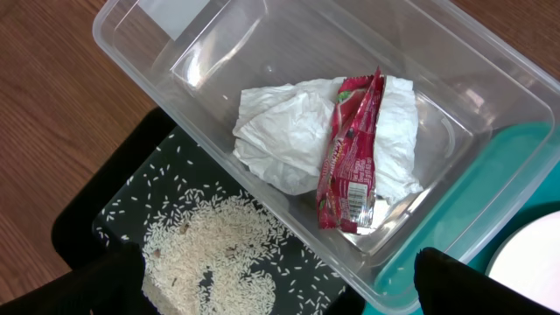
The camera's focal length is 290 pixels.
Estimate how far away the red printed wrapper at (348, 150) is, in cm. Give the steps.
True size: about 12.9 cm
Endpoints: (342, 230), (355, 78)
Size in the image = sqrt((355 - 342)^2 + (230 - 78)^2) = 153 px
Depth = focal length * true size / size in the image = 290 * 12.9 / 153 = 24.5 cm
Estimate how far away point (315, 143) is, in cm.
24.0
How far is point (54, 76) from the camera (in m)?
0.34
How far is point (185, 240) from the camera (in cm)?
30.2
